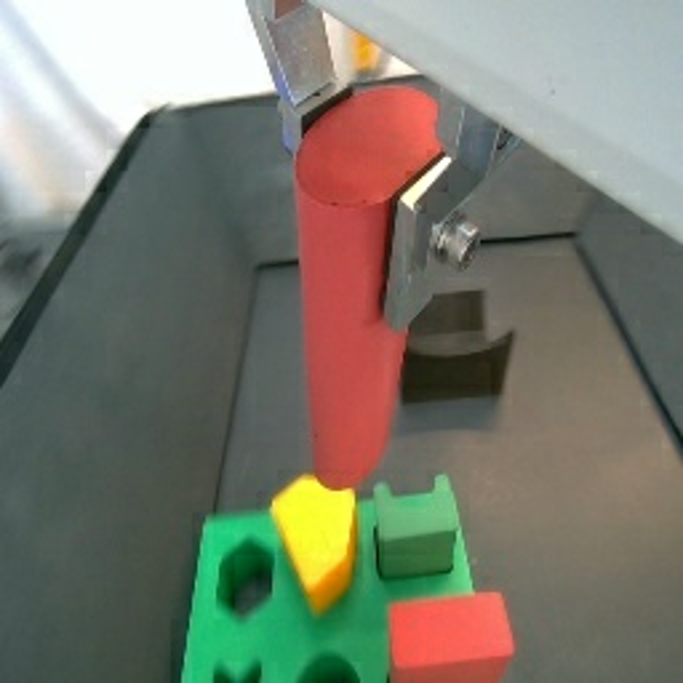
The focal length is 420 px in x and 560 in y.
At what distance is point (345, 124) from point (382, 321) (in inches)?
2.05

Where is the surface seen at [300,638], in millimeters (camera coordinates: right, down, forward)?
(-26, 172, 323)

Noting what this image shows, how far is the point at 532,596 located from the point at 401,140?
0.360 meters

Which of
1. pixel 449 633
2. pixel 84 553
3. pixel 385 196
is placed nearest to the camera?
pixel 385 196

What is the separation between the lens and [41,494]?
33.2 centimetres

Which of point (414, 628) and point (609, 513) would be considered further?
point (609, 513)

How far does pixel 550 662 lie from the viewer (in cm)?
34.1

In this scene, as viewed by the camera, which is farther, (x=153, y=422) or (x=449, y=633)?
(x=153, y=422)

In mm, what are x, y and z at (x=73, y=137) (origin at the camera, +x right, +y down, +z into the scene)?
(-493, -294, 782)

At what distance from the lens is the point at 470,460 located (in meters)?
0.450

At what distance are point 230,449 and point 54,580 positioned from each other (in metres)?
0.201

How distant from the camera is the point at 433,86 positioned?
657 millimetres

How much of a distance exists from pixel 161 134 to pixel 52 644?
0.508m

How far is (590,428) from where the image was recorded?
0.456m

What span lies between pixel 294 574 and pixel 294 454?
13.7 centimetres

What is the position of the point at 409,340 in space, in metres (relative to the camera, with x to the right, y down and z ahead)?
(0.099, -0.004, 0.547)

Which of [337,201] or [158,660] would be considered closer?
[337,201]

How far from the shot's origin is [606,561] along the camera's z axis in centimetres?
37.9

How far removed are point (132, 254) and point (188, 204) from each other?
133mm

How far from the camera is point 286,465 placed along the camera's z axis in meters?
0.470

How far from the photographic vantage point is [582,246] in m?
0.619

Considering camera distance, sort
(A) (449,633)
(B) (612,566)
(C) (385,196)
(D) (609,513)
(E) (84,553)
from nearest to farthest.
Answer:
(C) (385,196) → (A) (449,633) → (E) (84,553) → (B) (612,566) → (D) (609,513)

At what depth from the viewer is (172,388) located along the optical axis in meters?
0.462
